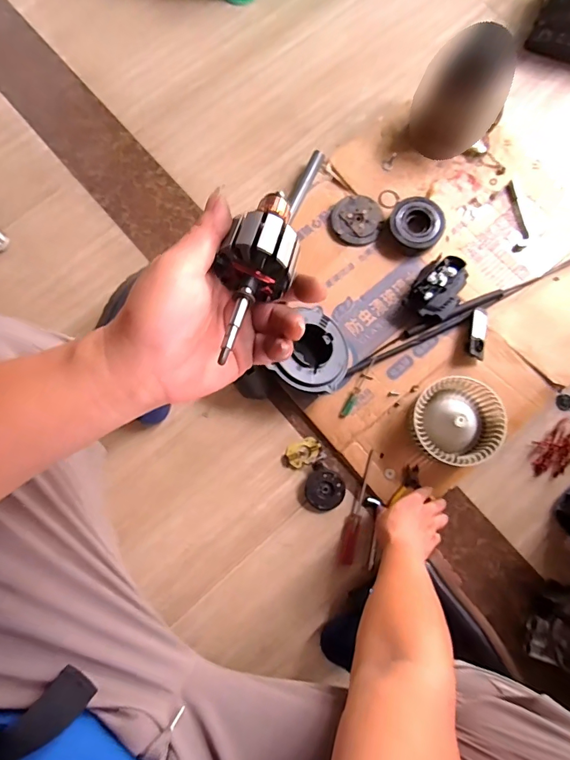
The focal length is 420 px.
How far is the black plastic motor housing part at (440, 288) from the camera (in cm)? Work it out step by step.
Edge pixels: (458, 257), (420, 318)
True size parallel to the image plane ≈ 13.0 cm
Size in the image = √((458 - 420)² + (318 - 257)²) = 72 px
Distance from the camera = focal length × true size / size in the image = 420 × 13.0 / 72 = 75.8 cm
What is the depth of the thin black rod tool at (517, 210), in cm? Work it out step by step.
Edge pixels: (508, 183), (526, 240)
True size parallel to the image plane ≈ 12.0 cm
Size in the image = √((526 - 508)² + (240 - 183)²) = 60 px
Distance from the camera = focal length × true size / size in the image = 420 × 12.0 / 60 = 84.0 cm
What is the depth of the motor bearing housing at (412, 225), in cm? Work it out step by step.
Edge pixels: (387, 224), (445, 224)
True size parallel to the image plane ≈ 11.2 cm
Size in the image = 445 - 387 = 58 px
Distance from the camera = focal length × true size / size in the image = 420 × 11.2 / 58 = 81.1 cm
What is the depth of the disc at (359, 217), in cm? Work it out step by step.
Edge pixels: (327, 220), (383, 220)
True size parallel to the image plane ≈ 10.9 cm
Size in the image = 383 - 327 = 56 px
Distance from the camera = focal length × true size / size in the image = 420 × 10.9 / 56 = 81.8 cm
